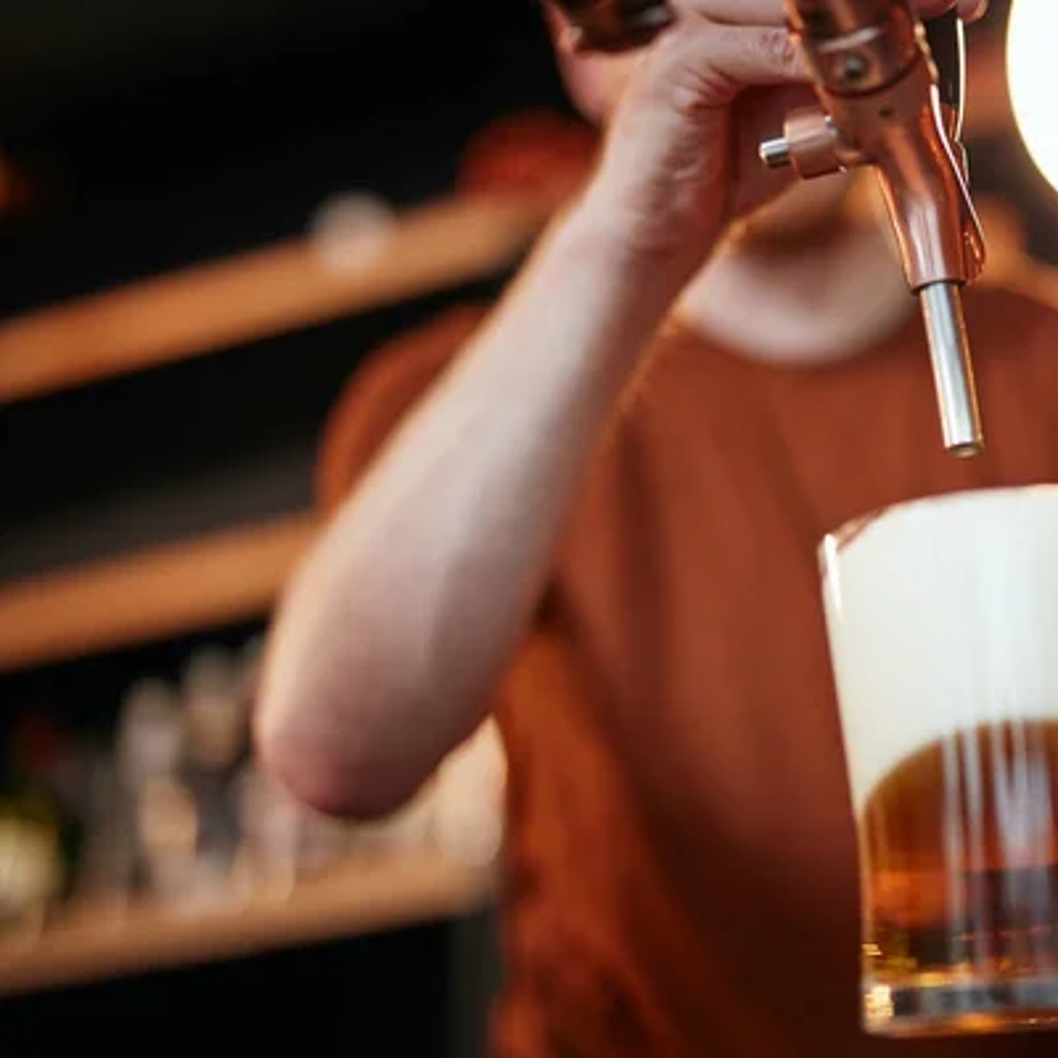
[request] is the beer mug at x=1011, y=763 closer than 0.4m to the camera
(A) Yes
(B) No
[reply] (B) No
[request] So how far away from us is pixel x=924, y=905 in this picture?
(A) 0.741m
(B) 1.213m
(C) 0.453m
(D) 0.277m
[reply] (A) 0.741m
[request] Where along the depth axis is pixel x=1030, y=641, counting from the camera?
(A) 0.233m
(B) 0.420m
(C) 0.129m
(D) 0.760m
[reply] (D) 0.760m
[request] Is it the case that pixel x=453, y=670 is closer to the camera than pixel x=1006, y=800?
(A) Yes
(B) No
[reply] (B) No
